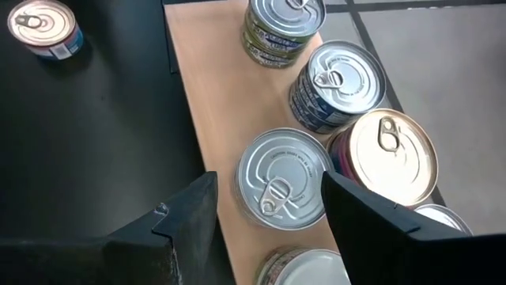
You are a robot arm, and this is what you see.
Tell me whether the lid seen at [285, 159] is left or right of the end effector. right
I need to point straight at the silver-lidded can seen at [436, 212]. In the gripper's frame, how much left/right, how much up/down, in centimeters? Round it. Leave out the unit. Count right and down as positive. 16, 9
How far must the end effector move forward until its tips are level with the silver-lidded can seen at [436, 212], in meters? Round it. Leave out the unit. 0.10
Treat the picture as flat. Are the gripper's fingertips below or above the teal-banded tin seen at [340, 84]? below
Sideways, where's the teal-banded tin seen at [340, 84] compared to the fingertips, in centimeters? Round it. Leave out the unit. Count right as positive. 8
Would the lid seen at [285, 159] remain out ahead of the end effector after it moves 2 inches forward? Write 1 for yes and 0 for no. 1
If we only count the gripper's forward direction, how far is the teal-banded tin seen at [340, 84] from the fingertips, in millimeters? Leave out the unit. 172
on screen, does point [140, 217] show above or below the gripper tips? below
